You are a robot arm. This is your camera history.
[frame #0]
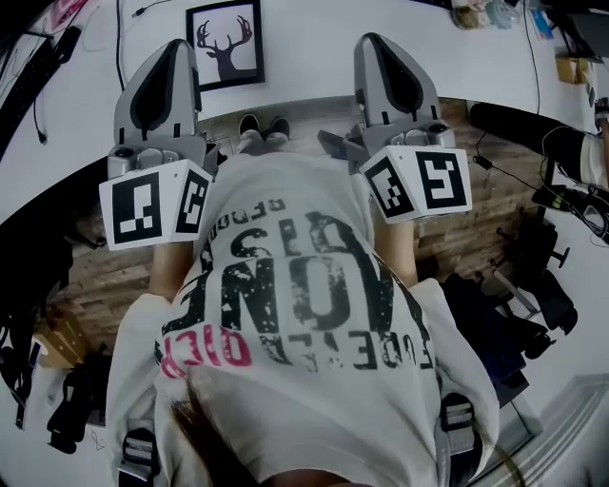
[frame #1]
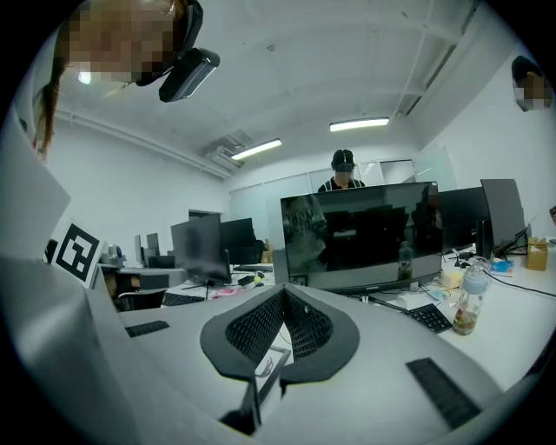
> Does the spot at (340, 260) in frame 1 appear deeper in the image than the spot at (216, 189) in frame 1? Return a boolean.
false
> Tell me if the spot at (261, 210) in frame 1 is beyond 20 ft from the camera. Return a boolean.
false
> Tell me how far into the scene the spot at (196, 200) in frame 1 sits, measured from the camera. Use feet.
10
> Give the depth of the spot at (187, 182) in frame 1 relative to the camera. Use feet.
9
